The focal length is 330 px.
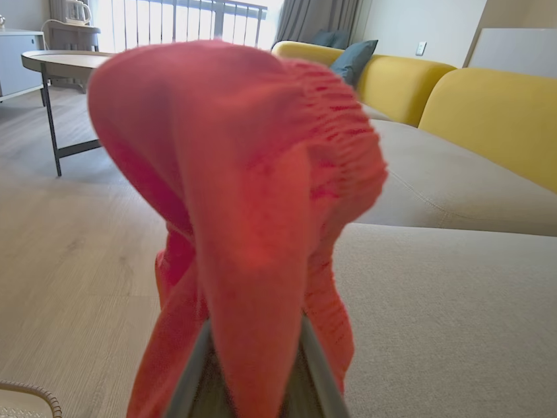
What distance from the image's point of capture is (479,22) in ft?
6.091

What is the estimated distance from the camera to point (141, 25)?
3235 mm

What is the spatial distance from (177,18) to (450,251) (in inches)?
144.90

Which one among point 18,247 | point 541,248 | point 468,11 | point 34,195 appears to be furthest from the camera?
point 468,11

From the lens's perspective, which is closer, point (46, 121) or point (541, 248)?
point (541, 248)

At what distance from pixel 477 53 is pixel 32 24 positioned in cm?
323.7

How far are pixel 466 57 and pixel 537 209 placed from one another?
4.879ft

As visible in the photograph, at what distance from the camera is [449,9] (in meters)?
2.083

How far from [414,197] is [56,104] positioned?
267.8 centimetres

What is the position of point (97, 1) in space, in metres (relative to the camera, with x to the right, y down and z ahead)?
(-1.685, -1.935, 2.869)

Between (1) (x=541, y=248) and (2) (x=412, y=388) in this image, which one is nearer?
(2) (x=412, y=388)

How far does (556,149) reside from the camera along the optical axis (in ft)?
3.510

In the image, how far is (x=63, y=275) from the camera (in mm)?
849

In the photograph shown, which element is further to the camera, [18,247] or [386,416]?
[18,247]

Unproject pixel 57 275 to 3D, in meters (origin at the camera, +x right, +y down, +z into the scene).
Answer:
(-0.602, 0.181, 0.845)

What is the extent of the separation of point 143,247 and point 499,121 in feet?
4.541

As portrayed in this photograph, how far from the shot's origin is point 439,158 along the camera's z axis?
110.0cm

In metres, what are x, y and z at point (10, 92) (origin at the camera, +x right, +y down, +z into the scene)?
(-1.587, -0.689, 1.787)

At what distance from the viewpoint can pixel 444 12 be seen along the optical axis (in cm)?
214.1

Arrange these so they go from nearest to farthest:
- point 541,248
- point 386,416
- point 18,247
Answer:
point 386,416 → point 541,248 → point 18,247

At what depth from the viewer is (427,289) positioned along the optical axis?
428 mm

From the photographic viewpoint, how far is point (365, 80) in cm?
235.3

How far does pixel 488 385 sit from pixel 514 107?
4.166 feet
